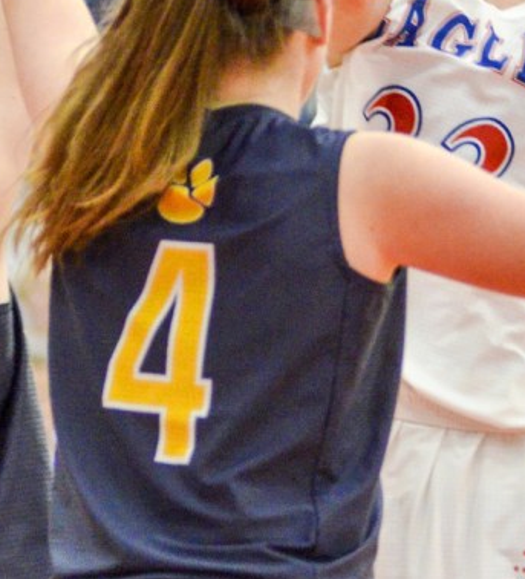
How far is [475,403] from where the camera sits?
7089mm

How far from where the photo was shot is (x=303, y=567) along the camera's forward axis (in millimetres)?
5078

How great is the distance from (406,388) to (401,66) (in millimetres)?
568

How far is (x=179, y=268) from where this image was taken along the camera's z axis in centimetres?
519

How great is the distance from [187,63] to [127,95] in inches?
3.4

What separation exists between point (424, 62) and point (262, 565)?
2.38 m

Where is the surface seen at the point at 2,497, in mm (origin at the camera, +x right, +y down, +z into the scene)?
(-395, 314, 6497)

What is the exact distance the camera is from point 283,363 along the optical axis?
512 cm

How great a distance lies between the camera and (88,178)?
5282 mm

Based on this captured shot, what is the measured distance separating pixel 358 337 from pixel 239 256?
0.18 meters

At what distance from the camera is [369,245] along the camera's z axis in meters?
5.12

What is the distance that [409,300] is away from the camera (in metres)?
7.30

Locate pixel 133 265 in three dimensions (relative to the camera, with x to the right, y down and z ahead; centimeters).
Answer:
(-16, -3, 524)

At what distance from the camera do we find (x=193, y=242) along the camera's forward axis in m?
5.20

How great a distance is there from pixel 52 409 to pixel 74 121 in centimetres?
37

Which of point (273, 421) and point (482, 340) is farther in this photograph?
point (482, 340)

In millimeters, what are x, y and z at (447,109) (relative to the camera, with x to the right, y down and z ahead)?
(315, -306, 7270)

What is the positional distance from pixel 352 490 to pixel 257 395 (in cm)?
18

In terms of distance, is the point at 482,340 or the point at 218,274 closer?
the point at 218,274

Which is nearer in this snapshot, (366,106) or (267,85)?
(267,85)

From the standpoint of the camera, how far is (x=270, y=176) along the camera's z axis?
5194mm
